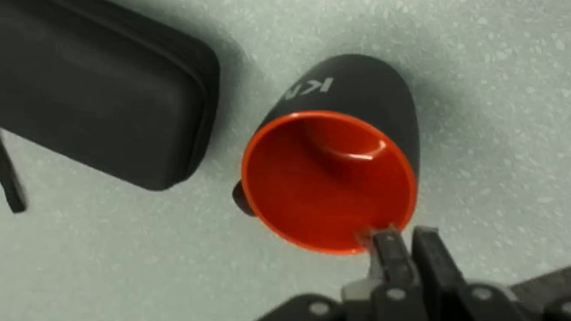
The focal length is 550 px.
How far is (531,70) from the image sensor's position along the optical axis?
0.977 feet

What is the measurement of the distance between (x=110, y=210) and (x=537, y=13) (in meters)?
0.34

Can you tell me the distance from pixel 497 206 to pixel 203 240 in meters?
0.23

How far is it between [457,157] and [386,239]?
0.20 m

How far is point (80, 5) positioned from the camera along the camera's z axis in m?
0.31

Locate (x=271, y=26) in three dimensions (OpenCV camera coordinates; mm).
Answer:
(-8, -77, 326)

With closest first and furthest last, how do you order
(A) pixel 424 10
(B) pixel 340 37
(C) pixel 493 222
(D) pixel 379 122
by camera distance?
(D) pixel 379 122
(A) pixel 424 10
(B) pixel 340 37
(C) pixel 493 222

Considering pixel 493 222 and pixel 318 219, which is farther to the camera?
pixel 493 222

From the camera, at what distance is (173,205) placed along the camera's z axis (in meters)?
0.43

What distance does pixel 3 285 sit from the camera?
0.57m

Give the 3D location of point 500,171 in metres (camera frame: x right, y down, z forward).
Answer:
(0.133, 0.007, 0.337)

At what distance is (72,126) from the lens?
33.5 centimetres

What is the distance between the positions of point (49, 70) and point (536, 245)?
1.050ft

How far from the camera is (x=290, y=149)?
0.33m

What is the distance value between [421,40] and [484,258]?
166 mm

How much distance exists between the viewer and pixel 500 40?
0.965ft

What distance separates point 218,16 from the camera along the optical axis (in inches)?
13.07

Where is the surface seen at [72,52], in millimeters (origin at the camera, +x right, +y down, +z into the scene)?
(-113, -57, 303)

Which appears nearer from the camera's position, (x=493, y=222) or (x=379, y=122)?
(x=379, y=122)

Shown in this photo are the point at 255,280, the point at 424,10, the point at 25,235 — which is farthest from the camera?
the point at 25,235

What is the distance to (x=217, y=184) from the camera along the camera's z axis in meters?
0.41

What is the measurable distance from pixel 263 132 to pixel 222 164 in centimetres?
14.0

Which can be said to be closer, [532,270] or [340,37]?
[340,37]
